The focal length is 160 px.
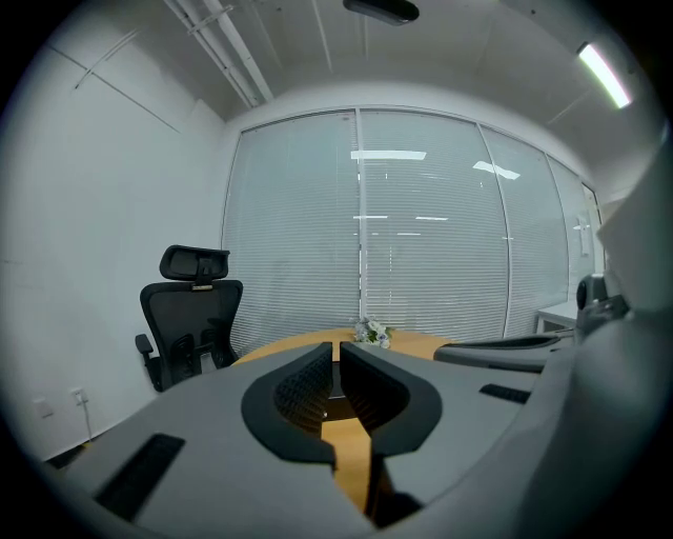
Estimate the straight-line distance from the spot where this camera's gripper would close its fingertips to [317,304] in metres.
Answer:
0.88

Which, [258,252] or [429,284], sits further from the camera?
[258,252]

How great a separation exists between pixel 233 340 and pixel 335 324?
81.0 cm

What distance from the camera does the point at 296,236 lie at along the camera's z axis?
99.9 centimetres

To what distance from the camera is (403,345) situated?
2.030 feet

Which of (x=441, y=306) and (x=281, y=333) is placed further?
(x=281, y=333)

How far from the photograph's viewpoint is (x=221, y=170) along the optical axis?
3.493 ft

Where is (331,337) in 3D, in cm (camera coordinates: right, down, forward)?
(-1.2, 34.7, 75.1)

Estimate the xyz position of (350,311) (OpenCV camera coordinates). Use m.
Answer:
(0.099, 0.259, 0.929)

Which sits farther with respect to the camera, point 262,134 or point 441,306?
point 262,134

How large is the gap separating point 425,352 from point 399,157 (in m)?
1.17

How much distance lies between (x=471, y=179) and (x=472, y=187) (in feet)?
0.24

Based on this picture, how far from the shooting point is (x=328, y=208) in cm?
97.7

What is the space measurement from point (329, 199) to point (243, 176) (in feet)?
2.52

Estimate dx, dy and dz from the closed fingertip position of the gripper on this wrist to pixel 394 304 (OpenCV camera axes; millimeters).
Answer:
(351, 165, 779)

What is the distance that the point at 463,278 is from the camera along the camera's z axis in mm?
832

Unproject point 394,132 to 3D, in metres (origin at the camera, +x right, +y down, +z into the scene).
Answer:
(0.454, -1.020, 0.927)

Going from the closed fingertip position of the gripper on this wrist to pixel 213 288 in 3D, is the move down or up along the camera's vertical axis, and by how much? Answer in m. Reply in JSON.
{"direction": "down", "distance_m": 0.042}

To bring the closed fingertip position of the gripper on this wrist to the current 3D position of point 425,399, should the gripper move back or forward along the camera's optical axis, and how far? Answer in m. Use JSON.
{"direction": "back", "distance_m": 0.070}

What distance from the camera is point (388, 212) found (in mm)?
918

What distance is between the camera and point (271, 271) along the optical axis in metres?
1.01

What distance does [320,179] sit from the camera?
99.1cm

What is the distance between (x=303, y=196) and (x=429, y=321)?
114.0cm

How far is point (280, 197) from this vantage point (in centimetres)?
102.3

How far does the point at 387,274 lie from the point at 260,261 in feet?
2.73
